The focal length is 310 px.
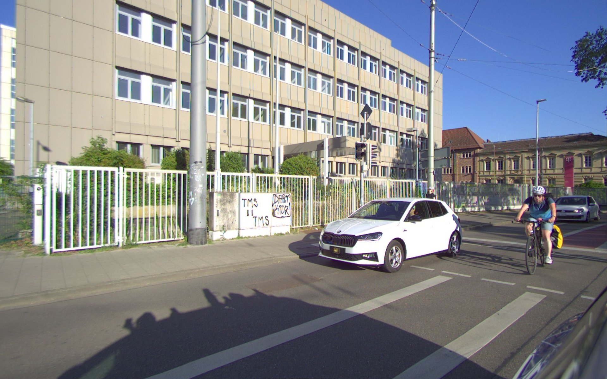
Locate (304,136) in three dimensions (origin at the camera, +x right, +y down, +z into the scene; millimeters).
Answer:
(540, -5299, 34727)

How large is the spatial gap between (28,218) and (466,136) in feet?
282

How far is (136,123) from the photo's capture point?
23670mm

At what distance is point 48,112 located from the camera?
20256mm

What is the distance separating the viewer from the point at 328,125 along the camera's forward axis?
3833cm

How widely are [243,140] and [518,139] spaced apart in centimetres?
6905

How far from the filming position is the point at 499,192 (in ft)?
75.7

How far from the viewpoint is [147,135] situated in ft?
79.1

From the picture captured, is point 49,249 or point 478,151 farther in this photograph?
point 478,151

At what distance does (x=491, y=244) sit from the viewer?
914cm

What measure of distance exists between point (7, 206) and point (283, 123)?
27093 millimetres

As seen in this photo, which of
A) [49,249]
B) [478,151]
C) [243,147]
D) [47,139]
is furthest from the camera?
[478,151]

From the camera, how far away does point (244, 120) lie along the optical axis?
2980 cm

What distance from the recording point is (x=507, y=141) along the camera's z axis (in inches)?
2851

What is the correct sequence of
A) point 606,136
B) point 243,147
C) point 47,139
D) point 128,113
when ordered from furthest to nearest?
1. point 606,136
2. point 243,147
3. point 128,113
4. point 47,139

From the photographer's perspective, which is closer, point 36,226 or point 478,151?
point 36,226

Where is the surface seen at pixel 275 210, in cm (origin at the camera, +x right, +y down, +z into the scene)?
(-78, 77, 1029)

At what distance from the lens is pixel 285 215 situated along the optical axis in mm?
10644

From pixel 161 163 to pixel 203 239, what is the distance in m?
6.77

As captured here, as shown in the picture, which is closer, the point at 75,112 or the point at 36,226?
the point at 36,226

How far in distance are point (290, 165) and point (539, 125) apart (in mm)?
21695

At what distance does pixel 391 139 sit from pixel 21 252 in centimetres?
4494

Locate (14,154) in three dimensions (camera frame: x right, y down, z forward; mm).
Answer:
(-17372, -1859, 19117)
